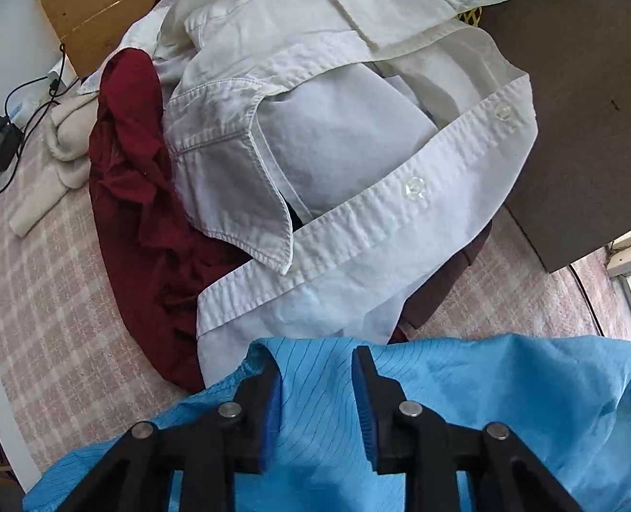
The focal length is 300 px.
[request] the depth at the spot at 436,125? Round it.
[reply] 14 cm or so.
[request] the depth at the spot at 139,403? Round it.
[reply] 18 cm or so.
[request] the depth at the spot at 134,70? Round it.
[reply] 14 cm or so.
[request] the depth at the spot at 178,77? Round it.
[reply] 15 cm or so.
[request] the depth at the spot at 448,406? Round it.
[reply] 17 cm or so.
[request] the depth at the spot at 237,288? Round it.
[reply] 16 cm or so.
